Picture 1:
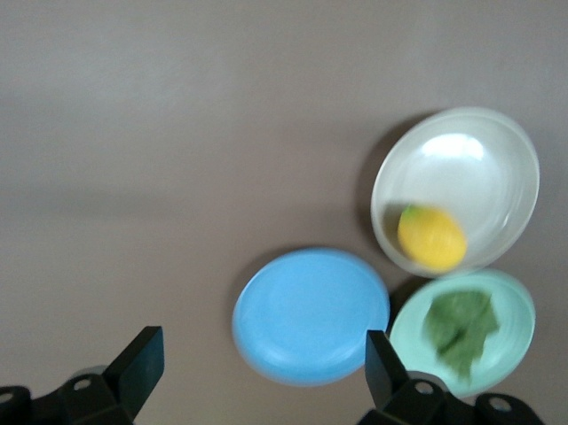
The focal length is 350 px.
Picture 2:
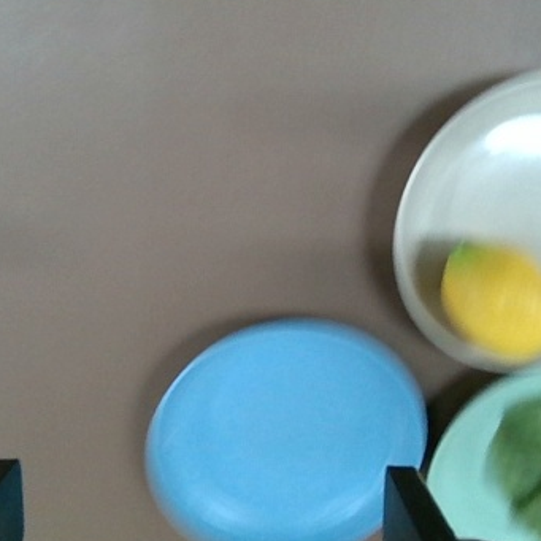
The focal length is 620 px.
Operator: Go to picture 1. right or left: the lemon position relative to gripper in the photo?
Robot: right
